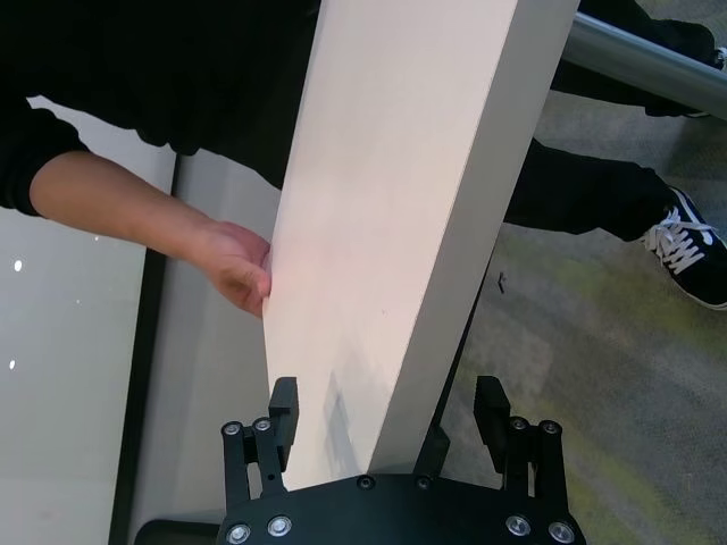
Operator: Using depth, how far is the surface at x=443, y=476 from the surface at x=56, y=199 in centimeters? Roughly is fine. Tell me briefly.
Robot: Roughly 147 cm.
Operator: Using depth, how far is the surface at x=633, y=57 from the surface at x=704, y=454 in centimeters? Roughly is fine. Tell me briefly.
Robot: Roughly 77 cm.
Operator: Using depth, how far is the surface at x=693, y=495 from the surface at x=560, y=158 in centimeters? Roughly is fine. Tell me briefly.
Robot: Roughly 63 cm.
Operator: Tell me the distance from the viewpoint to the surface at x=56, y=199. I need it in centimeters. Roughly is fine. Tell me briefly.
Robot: 49 cm.
